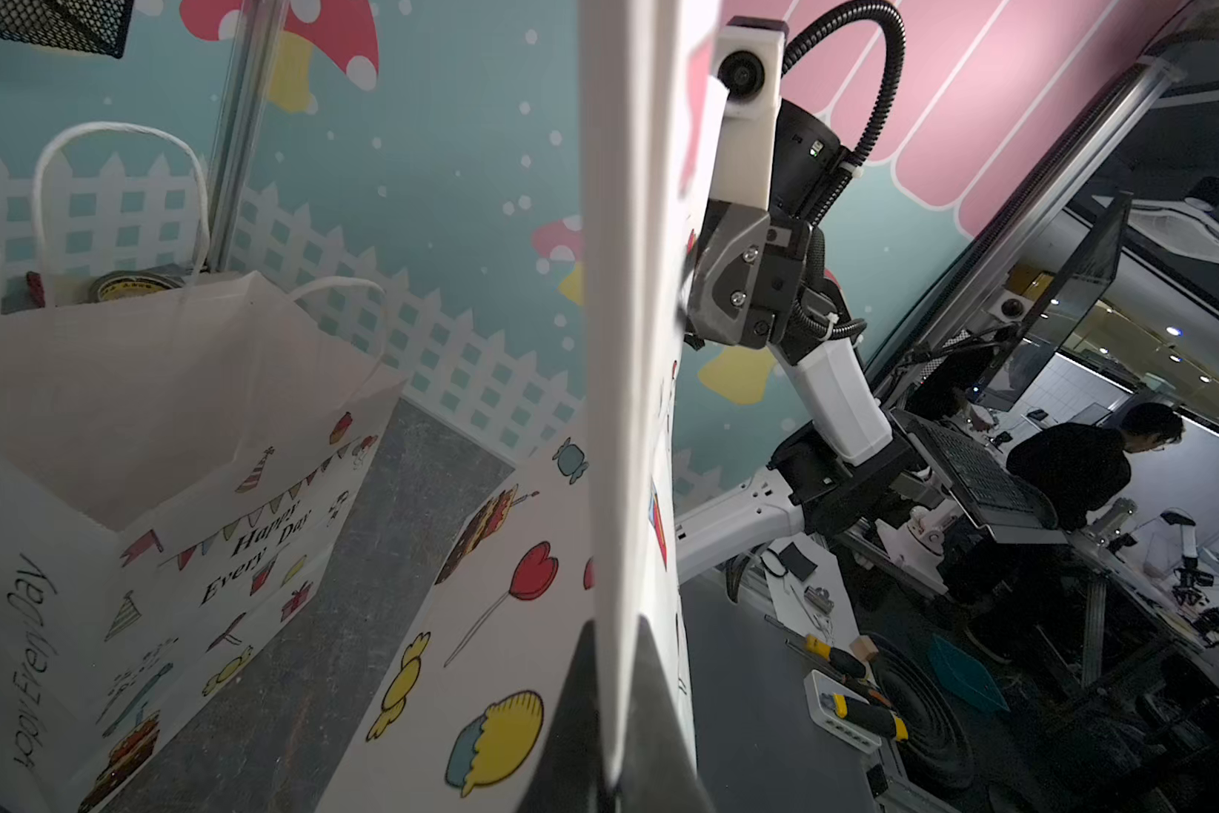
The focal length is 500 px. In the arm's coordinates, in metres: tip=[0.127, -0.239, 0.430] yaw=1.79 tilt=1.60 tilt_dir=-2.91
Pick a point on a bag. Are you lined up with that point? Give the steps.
Bag: pixel (619, 324)
Going straight down, the gripper lands: below the picture
Error right in the picture ≈ -0.028 m
Error up in the picture ≈ -0.005 m (measured parallel to the ground, though from here the point appears above the landing spot)
Picture right, in the arm's axes = (cos(yaw), sin(yaw)) = (cos(1.79), sin(1.79)) = (-0.217, 0.976)
Picture up, in the arm's axes = (-sin(yaw), cos(yaw)) = (-0.976, -0.217)
Move = error right × picture right + error up × picture up = -0.028 × (-0.217, 0.976) + (-0.005) × (-0.976, -0.217) = (0.011, -0.026) m
New position = tip + move = (0.127, -0.239) + (0.011, -0.026) = (0.138, -0.265) m
Distance to move = √(0.011² + (-0.026)²) = 0.028 m
Lined up (within 0.02 m)? 0.028 ≥ 0.02, so no
